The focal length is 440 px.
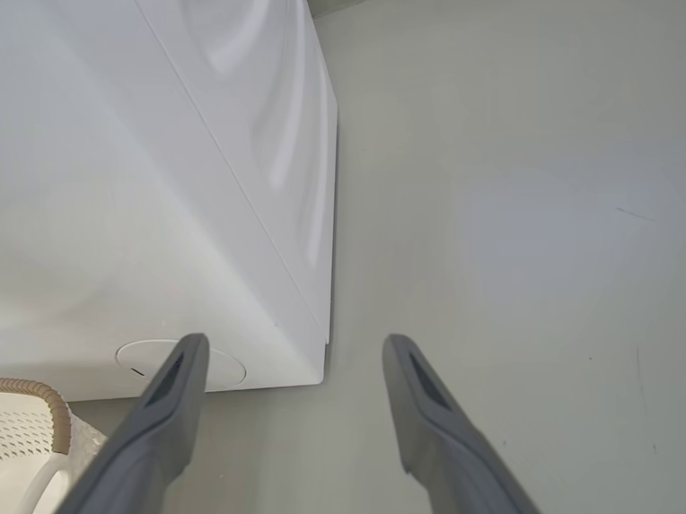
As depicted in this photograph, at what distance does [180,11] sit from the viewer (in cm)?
21.4

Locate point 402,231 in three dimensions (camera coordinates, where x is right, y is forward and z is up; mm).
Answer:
(62, 479, 26)

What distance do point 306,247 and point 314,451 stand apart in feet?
0.57

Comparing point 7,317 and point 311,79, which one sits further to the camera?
point 311,79

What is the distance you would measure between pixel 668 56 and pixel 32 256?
0.64 metres

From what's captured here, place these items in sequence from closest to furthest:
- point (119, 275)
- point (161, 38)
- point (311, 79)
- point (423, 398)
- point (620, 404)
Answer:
point (423, 398) < point (161, 38) < point (119, 275) < point (620, 404) < point (311, 79)

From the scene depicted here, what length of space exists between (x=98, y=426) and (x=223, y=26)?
404 mm

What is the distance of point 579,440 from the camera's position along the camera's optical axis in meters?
0.33

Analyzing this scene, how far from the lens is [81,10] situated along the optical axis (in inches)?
5.76

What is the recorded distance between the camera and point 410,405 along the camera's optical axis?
0.281 ft

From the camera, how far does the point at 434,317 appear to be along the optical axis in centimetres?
41.0

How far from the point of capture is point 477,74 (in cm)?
60.1

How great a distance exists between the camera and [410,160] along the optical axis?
21.28 inches

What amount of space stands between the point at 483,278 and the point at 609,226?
0.379 ft

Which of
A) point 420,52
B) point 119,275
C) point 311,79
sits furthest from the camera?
point 420,52

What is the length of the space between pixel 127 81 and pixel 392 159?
1.350ft

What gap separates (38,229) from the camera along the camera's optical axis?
0.21 m

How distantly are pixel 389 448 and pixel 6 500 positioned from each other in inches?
16.22

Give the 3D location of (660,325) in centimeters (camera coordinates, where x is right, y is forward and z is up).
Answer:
(23.8, 35.9, -5.2)

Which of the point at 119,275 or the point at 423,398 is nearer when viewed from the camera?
the point at 423,398

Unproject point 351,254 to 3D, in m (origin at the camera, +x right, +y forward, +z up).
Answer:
(0.009, 0.480, 0.003)

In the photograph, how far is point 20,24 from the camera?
0.13 meters

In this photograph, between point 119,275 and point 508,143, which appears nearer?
point 119,275
